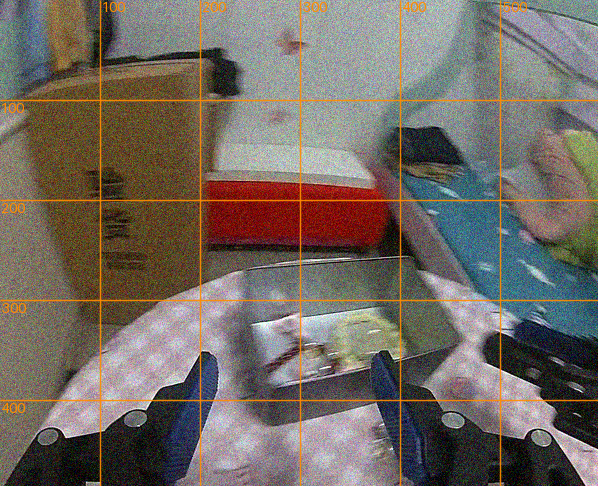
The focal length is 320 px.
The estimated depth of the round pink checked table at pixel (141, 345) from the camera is 23.2 cm.
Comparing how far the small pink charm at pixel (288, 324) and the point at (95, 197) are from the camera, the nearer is the small pink charm at pixel (288, 324).
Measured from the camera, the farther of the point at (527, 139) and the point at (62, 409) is the point at (527, 139).
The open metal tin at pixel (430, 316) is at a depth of 23.7 cm.
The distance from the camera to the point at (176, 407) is 7.6 cm.
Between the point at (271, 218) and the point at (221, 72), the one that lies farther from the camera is the point at (271, 218).
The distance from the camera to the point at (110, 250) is 82.1 cm.
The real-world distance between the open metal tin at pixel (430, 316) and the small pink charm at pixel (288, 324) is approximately 12.0 cm.
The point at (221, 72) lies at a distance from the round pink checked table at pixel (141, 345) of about 105.7 cm.
